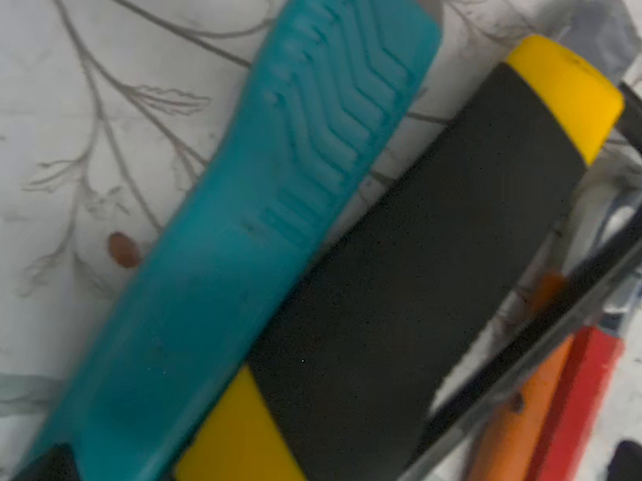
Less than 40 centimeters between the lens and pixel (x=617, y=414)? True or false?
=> True.
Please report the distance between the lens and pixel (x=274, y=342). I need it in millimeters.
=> 115 millimeters.
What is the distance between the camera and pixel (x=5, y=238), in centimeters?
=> 11.5 centimeters.
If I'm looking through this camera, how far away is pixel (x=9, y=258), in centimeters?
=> 11.5 centimeters.
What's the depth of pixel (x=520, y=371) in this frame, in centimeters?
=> 12.4 centimeters.
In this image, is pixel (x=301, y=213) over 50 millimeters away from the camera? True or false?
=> True.
